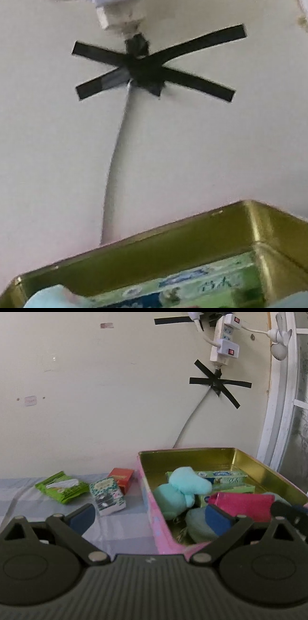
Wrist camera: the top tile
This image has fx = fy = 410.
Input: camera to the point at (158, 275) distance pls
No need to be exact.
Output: About 481 mm.
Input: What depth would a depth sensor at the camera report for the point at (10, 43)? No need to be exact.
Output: About 489 mm.
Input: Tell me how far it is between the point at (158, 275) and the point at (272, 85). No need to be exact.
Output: About 300 mm.
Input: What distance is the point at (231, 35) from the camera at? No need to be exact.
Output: About 538 mm.
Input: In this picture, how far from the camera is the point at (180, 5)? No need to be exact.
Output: About 525 mm.
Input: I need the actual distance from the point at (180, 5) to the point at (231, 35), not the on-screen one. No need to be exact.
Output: About 77 mm.
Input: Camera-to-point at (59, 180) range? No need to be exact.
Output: About 509 mm.
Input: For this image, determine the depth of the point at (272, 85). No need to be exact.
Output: About 552 mm.
